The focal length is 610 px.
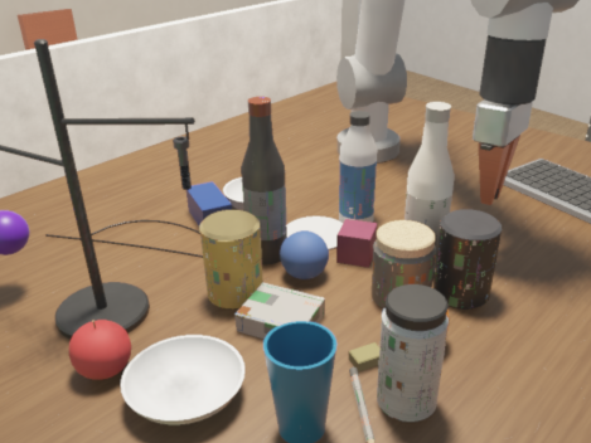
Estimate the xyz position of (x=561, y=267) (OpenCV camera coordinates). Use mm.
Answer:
(376, 65, 856)

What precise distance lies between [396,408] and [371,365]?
8.4 centimetres

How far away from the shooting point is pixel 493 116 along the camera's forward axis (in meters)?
0.754

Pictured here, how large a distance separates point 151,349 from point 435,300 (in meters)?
0.317

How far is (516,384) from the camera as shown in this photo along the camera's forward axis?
0.657 meters

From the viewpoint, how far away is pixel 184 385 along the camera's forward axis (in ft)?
2.175

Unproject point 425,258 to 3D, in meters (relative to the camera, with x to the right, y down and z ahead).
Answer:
(0.156, 0.045, 0.734)

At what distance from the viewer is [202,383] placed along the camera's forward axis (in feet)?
2.184

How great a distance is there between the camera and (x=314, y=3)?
1504 millimetres

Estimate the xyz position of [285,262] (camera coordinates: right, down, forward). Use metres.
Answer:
(-0.013, 0.055, 0.817)

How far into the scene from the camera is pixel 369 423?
1.986 ft

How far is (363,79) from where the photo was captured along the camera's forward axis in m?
1.108

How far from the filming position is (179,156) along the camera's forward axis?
600 millimetres

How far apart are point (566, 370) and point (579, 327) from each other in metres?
0.087

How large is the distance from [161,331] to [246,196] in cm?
21.2

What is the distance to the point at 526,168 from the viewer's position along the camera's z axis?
1111mm
